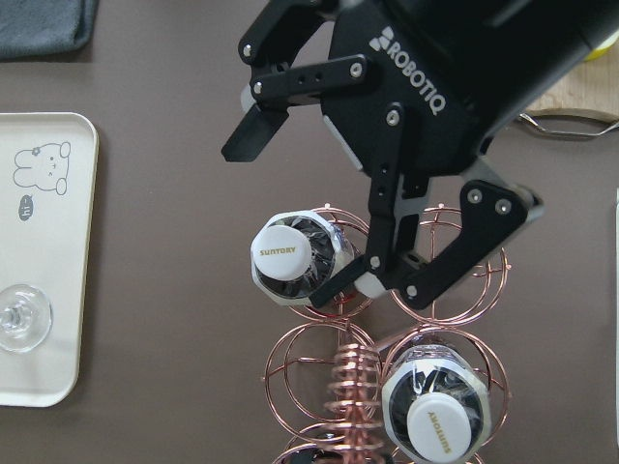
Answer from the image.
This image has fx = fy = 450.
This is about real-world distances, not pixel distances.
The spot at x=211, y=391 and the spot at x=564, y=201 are 0.400 m apart.
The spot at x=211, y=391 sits 0.449 m from the camera.
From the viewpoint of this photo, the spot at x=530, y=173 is 0.456 m away.
